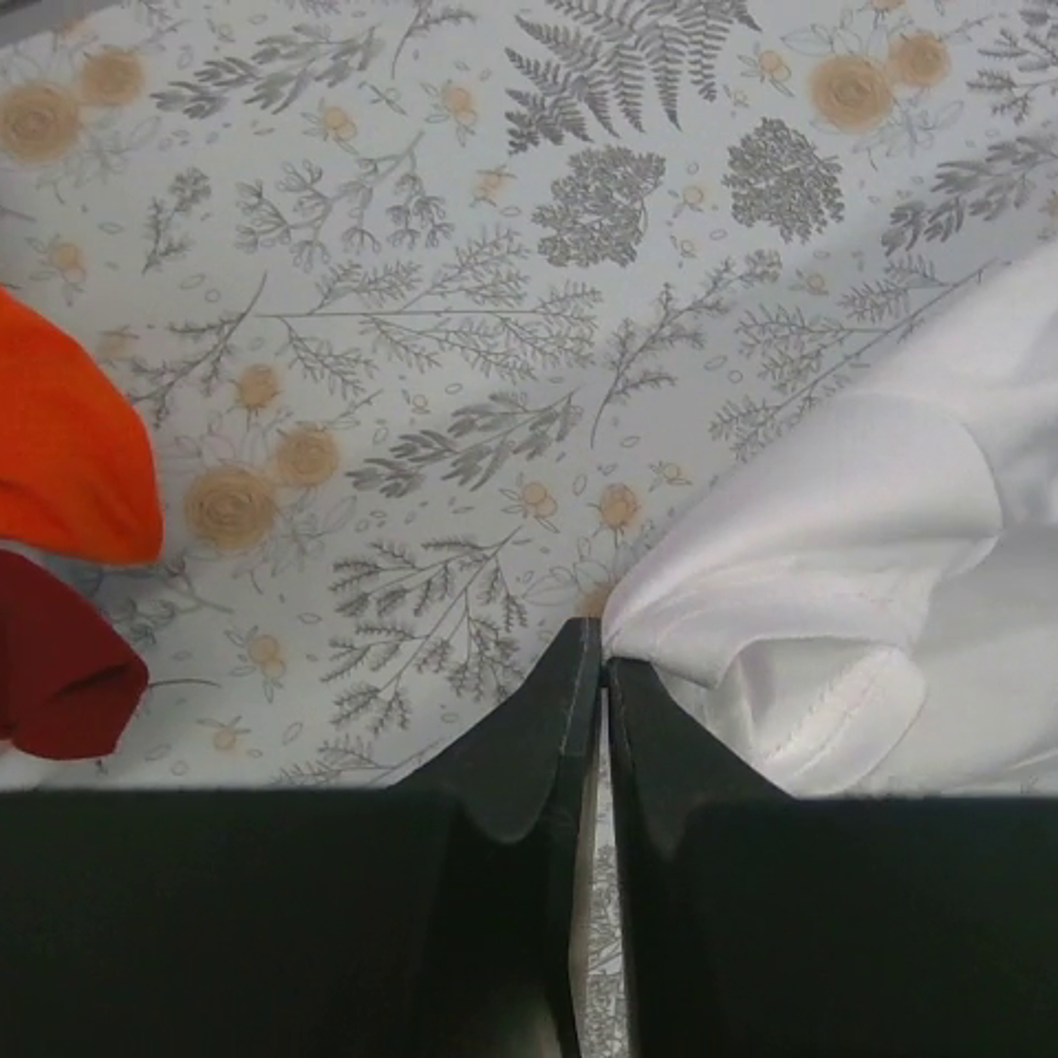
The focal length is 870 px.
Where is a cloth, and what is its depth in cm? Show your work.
Location: (23, 666)
Opposite edges: (33, 565), (33, 754)
Size in pixels = 754 - 565 = 189 px
Physical size ≈ 5.9 cm
Distance = focal length * physical size / size in pixels = 870 * 5.9 / 189 = 27.2 cm
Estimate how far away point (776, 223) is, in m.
0.42
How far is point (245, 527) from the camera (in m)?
0.39
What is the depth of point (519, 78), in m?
0.41
